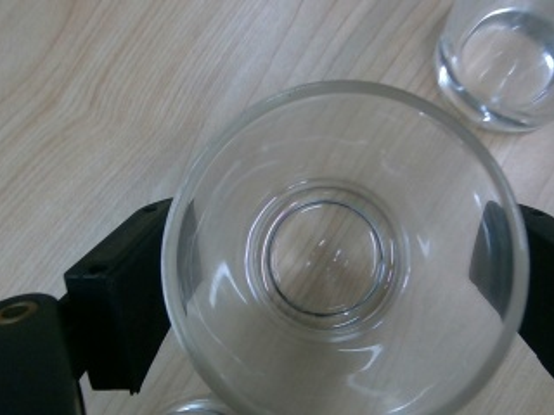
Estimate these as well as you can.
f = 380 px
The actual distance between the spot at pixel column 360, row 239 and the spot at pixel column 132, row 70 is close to 12.8 cm.
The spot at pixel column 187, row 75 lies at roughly 17.3 cm from the camera.
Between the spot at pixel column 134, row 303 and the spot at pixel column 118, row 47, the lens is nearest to the spot at pixel column 134, row 303.
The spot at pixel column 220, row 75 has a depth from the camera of 17.2 cm.
